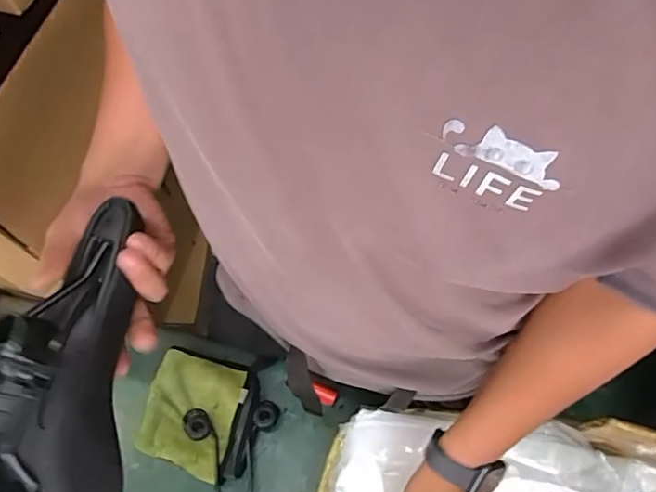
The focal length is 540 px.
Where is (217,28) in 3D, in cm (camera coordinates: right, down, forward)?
(-4.8, -9.4, 24.1)

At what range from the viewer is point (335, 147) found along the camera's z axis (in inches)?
9.63

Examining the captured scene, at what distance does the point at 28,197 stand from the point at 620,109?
0.623 m

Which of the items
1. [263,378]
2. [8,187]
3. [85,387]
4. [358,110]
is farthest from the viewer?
[263,378]

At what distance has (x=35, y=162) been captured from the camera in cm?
62.8

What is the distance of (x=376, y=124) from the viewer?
0.729 feet

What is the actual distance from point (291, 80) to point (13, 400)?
340 millimetres

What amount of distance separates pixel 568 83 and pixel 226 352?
0.673 meters

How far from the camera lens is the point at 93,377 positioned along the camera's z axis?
39.5 cm

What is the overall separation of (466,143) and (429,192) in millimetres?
33

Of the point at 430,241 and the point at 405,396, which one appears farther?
the point at 405,396

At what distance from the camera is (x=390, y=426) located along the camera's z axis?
0.643 m

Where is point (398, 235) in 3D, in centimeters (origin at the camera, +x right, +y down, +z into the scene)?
(3.5, -0.5, 26.9)

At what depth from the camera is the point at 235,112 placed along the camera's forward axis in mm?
271

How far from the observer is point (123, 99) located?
1.605 feet

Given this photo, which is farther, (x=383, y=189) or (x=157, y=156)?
(x=157, y=156)

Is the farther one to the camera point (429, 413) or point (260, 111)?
point (429, 413)

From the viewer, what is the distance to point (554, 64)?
0.180m

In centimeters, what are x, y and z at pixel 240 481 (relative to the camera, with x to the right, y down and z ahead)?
(-11.4, 30.9, 69.5)

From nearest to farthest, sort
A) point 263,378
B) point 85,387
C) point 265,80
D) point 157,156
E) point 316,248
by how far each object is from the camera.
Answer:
point 265,80 < point 316,248 < point 85,387 < point 157,156 < point 263,378

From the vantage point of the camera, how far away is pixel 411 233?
0.263 meters

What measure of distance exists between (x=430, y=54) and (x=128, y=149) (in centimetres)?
35.2

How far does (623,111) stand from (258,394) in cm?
64.2
